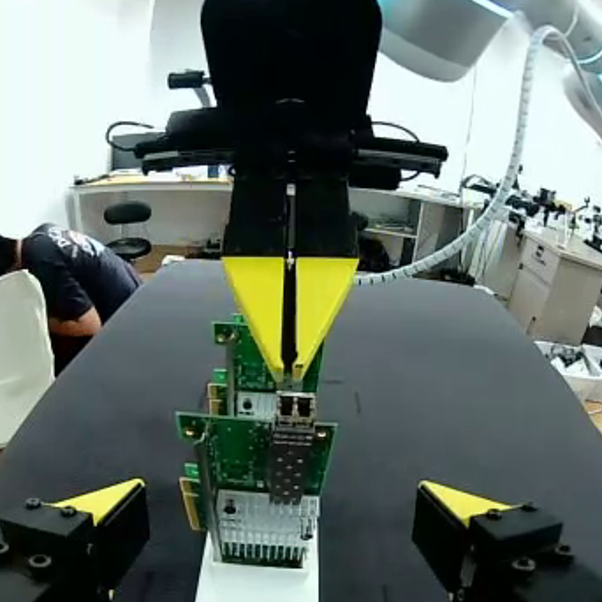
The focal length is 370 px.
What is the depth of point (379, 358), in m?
0.47
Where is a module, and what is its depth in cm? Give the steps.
Pixel: (252, 484)
Edges: (178, 428), (328, 457)
Apparent span = sqrt((328 - 178)**2 + (457 - 428)**2) = 153 px
Physical span ~ 6.5 cm
Depth = focal length * physical span / apparent span = 370 * 6.5 / 153 = 15.7 cm
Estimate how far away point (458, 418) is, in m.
0.37
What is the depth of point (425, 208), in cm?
248.6
